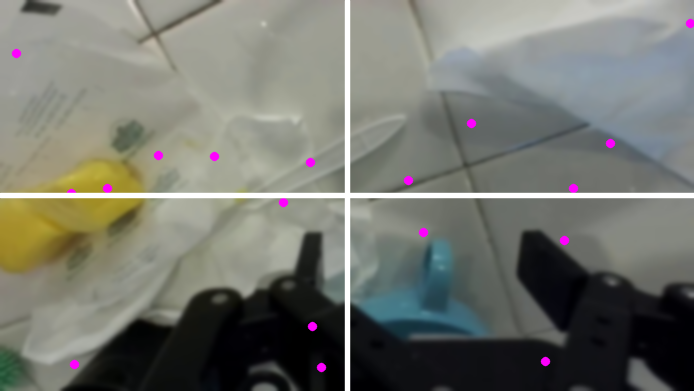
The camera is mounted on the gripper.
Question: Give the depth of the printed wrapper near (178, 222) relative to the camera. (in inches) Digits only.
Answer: 7.8

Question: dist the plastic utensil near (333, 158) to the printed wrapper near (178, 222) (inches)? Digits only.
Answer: 3.3

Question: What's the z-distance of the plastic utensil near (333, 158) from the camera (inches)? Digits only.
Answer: 7.7

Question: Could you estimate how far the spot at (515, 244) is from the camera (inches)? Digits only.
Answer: 8.1

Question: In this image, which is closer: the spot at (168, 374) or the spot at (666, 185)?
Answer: spot at (168, 374)

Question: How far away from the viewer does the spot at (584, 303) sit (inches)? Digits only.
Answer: 3.9

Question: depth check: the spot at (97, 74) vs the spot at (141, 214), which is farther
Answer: spot at (141, 214)

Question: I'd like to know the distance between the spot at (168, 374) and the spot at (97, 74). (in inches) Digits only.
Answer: 6.0

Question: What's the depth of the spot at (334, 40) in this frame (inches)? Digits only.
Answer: 6.9

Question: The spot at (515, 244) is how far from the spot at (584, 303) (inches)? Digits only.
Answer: 4.3

